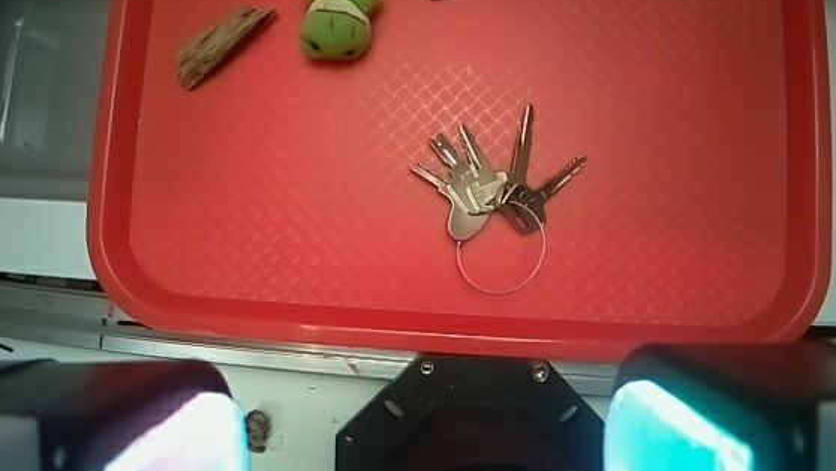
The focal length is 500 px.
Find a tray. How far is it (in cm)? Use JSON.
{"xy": [252, 191], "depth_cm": 27.6}
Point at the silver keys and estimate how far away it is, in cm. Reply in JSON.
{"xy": [489, 191], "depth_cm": 26.8}
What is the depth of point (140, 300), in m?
0.26
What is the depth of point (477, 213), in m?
0.27
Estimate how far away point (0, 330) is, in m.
0.29
